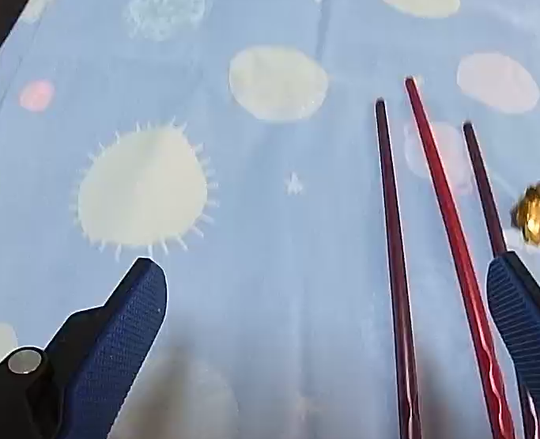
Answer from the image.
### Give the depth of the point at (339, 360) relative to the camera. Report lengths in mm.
It's 180 mm away.

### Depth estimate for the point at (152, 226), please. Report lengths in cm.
About 21 cm from the camera.

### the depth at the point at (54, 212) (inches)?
The camera is 8 in from the point at (54, 212).

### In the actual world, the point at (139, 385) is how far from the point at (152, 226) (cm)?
They're about 7 cm apart.

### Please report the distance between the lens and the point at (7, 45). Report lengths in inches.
The camera is 10 in from the point at (7, 45).

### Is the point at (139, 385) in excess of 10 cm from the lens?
yes

